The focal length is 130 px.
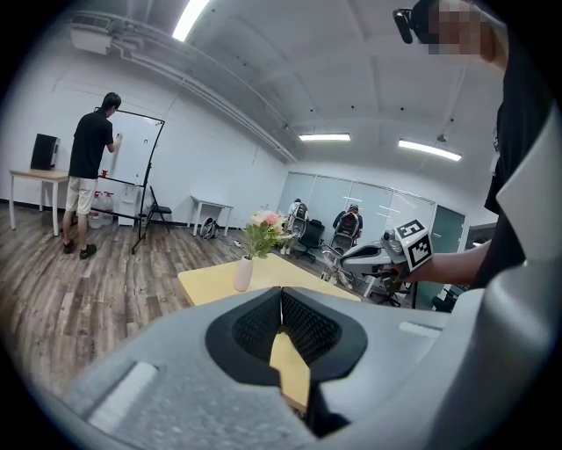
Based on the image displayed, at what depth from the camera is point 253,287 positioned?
0.49 meters

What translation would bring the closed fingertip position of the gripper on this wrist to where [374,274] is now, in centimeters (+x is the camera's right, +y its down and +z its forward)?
(20.0, 6.1, 13.6)

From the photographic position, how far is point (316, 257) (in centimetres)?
351.6

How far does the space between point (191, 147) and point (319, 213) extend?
3.70 m

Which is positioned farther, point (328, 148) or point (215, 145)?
point (328, 148)

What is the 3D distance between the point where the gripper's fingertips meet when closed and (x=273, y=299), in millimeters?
23

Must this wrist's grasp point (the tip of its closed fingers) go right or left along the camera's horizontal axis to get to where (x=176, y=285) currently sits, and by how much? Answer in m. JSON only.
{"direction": "left", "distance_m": 1.111}

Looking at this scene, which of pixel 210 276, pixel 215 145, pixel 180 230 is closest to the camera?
pixel 210 276

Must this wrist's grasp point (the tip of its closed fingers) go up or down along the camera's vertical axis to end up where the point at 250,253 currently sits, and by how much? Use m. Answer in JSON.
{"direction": "down", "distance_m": 0.052}

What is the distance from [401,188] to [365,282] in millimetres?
2570

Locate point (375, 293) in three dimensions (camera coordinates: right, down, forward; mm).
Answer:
(1972, 1478, 2206)

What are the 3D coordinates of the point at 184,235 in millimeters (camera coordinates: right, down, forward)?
(-1940, 250, 2354)

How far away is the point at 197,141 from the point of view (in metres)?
2.41

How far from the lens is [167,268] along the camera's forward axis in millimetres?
1285

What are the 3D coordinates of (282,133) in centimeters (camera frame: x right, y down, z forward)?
(6.8, -293.1, 384.2)

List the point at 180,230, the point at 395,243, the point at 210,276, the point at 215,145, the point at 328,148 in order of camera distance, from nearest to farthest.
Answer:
1. the point at 395,243
2. the point at 210,276
3. the point at 180,230
4. the point at 215,145
5. the point at 328,148

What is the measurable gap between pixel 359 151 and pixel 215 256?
4543 mm

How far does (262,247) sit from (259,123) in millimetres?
4036

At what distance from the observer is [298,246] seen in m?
3.83

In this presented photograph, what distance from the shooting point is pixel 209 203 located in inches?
97.95

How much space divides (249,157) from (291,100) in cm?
193.7

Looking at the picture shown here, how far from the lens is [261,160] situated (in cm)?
391.7

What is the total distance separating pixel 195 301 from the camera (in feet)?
1.05

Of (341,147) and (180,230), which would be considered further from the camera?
(341,147)

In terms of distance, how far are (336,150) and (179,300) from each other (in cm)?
493.0

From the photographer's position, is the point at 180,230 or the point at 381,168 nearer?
the point at 180,230

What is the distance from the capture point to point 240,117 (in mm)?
2595
